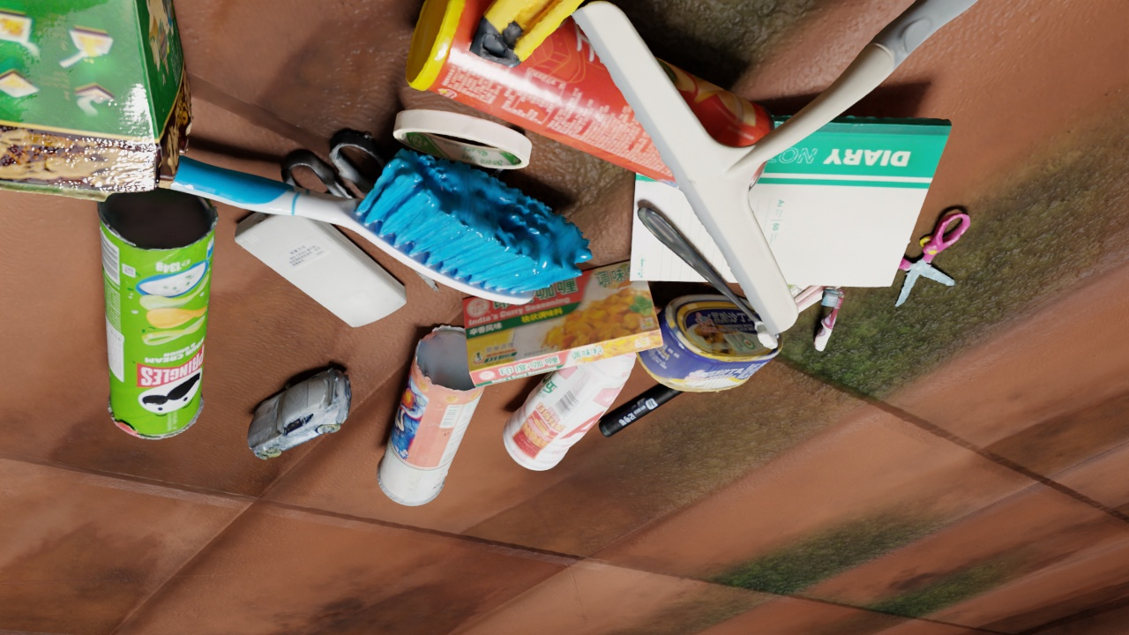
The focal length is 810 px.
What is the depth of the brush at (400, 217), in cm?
52.8
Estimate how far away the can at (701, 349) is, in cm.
70.7
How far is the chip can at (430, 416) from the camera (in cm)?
76.5
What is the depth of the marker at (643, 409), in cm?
84.6
